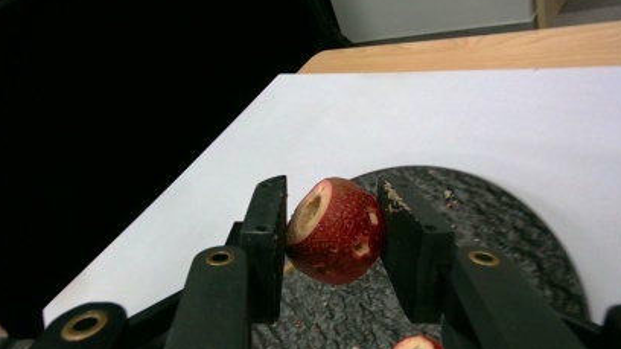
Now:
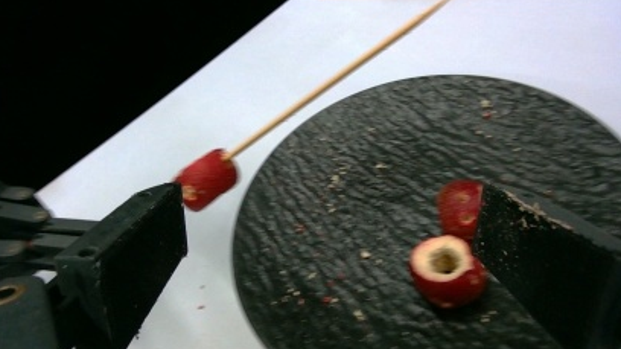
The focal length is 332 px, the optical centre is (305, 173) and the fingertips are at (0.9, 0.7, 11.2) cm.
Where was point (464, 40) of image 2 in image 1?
[431, 119]
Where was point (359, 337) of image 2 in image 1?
out of view
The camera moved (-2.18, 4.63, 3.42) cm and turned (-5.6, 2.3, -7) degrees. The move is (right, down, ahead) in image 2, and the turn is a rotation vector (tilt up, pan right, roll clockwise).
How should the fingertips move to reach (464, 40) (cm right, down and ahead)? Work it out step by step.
In image 1: (431, 119)
Lens distortion: small
Corrected for the turn = (431, 119) rotated by (5.6, -2.3, 7) degrees = (426, 101)
Disparity in y = 101 − 40 = 61 px
Pixels from centre = 101 − 173 = -72 px
Depth = (focal length × move down − pixels from centre × move ahead) / disparity = (332 × 4.63 − (-72) × 3.42) / 61 = (1537.16 − (-246.24)) / 61 = 1783.4 / 61 = 29.2 cm
Right of the camera ≈ 14.2 cm
Down from the camera ≈ -11.8 cm
Offset = (right, down, depth) − fingertips = (14.2, -11.8, 29.2) − (0.9, 0.7, 11.2) = (13.3, -12.5, 18.0) cm
Would closing now pinch that exact spot? no
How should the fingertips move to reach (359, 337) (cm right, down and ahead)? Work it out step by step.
In image 1: out of view, so can't triangulate
Estimated depth ≈ 14.9 cm
Right of the camera = (x − centre x) × depth / focal length = (359 − 305) × 14.9 / 332 = 2.4 cm
Down from the camera = (y − centre y) × depth / focal length = (337 − 173) × 14.9 / 332 = 7.4 cm
Offset = (right, down, depth) − fingertips = (2.4, 7.4, 14.9) − (0.9, 0.7, 11.2) = (1.5, 6.7, 3.7) cm
Would closing now pinch that exact spot? no
